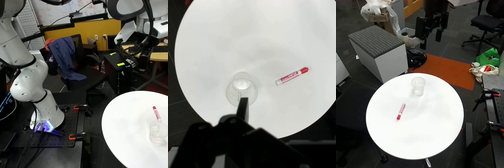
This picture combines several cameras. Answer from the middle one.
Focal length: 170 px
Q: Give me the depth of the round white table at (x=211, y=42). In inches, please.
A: Roughly 21.5in.
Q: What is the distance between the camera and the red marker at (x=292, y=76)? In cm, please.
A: Roughly 57.5cm.
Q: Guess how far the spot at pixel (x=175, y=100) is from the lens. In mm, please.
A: Roughly 1388mm.
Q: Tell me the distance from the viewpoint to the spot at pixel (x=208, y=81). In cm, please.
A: Roughly 59.3cm.
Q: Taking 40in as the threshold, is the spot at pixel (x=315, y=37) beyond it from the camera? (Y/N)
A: N.
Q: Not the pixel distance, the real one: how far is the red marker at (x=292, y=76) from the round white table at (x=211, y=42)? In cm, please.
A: Roughly 28.5cm.
